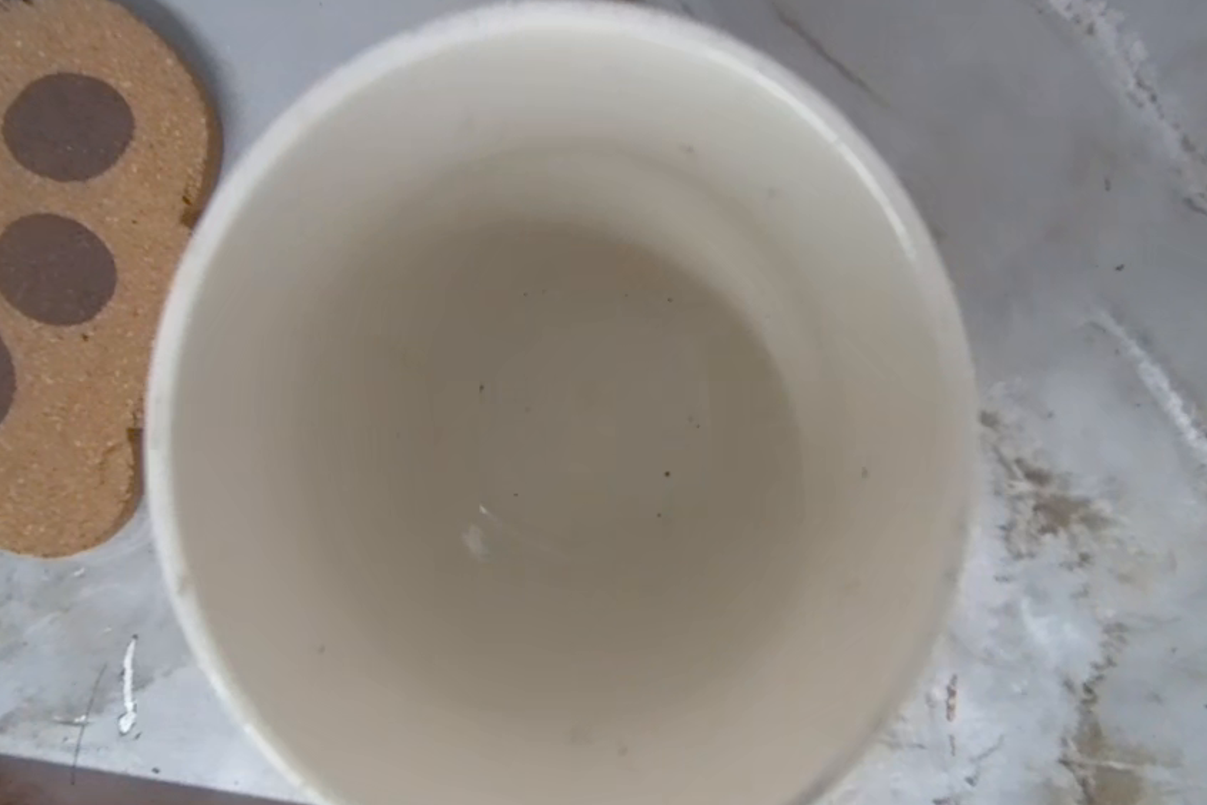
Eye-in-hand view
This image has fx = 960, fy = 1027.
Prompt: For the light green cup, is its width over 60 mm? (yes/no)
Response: Yes

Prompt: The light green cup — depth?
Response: About 192 mm

